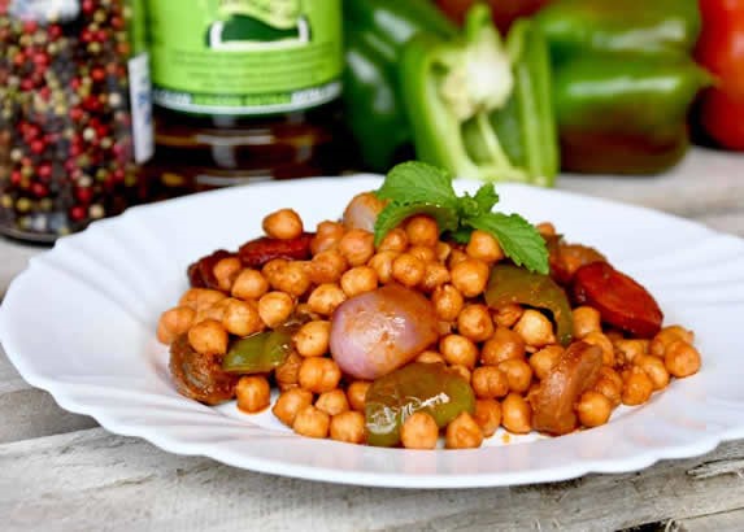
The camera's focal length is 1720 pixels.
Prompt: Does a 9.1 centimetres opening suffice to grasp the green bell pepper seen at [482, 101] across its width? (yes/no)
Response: Yes

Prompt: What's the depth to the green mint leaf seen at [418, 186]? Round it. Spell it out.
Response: Fifty-seven centimetres

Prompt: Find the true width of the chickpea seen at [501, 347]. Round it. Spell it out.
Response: One centimetre

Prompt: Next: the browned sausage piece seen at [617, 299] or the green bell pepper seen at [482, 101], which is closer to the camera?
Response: The browned sausage piece

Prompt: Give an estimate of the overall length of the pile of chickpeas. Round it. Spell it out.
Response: Seventeen centimetres

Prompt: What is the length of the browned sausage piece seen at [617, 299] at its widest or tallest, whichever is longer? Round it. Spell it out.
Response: Three centimetres

